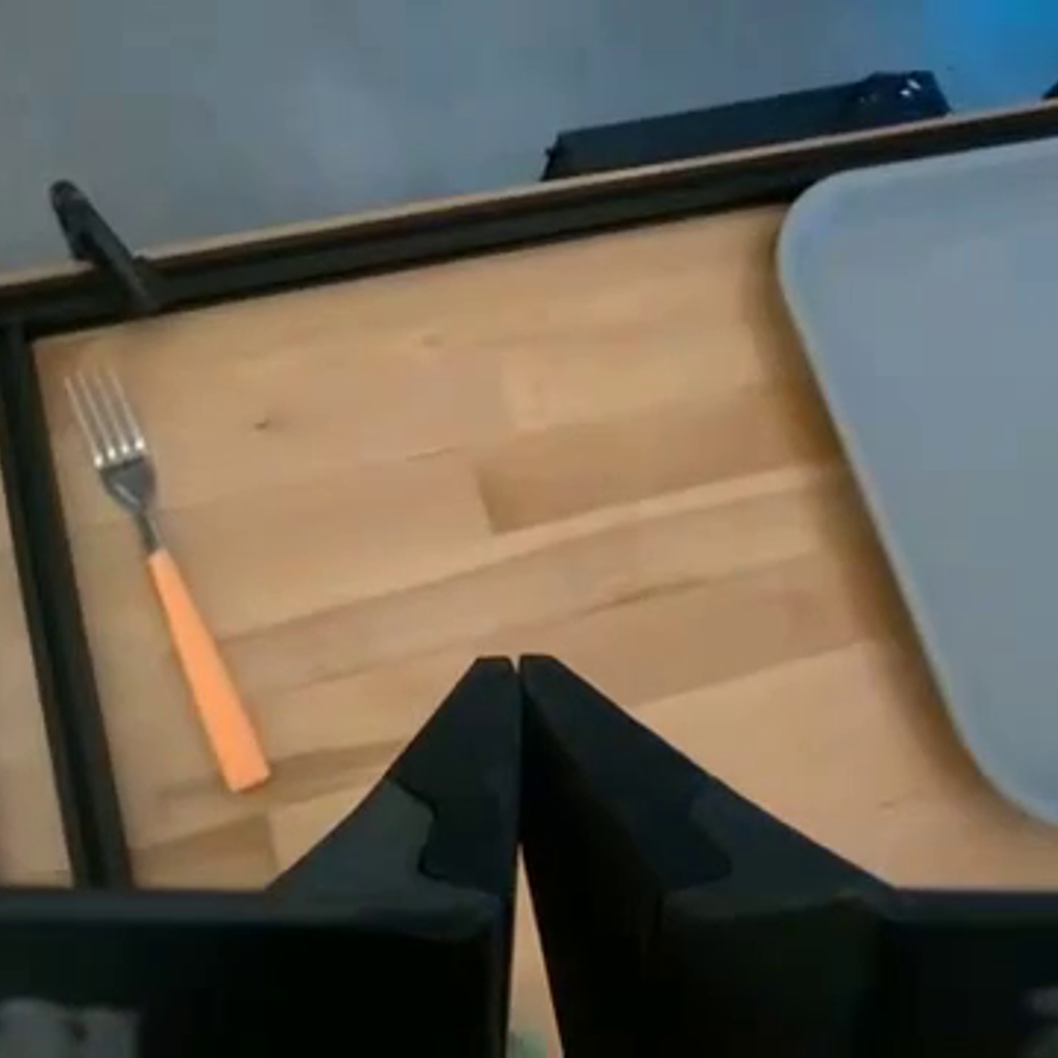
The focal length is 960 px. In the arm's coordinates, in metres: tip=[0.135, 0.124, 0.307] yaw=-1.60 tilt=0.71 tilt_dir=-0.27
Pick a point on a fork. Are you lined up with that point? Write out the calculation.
Fork: pixel (101, 409)
Where the gripper would land if lowered straight down: (289, 826)
Gap right in the image ≈ -0.095 m
Gap up in the image ≈ 0.185 m
Image right, in the arm's axes = (cos(yaw), sin(yaw)) = (cos(-1.60), sin(-1.60)) = (-0.029, -1.000)
Image up, in the arm's axes = (-sin(yaw), cos(yaw)) = (1.000, -0.029)
Move = gap right × image right + gap up × image up = -0.095 × (-0.029, -1.000) + 0.185 × (1.000, -0.029) = (0.188, 0.090) m
Target = tip + move = (0.135, 0.124) + (0.188, 0.090) = (0.323, 0.214) m
Distance to move = √(0.188² + 0.090²) = 0.208 m
Lined up (within 0.02 m)? 0.208 ≥ 0.02, so no
